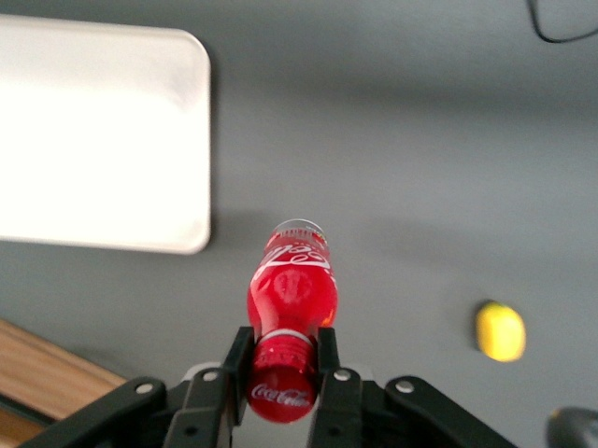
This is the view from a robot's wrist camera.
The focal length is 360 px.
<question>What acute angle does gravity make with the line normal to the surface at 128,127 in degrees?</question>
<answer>0</answer>
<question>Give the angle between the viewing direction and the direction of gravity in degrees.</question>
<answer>16</answer>
